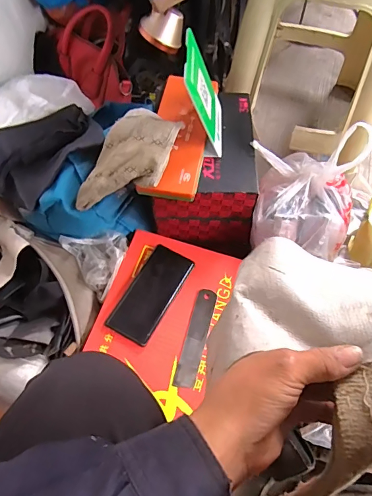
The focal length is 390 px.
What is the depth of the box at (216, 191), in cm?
69.7
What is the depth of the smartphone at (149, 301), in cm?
60.8
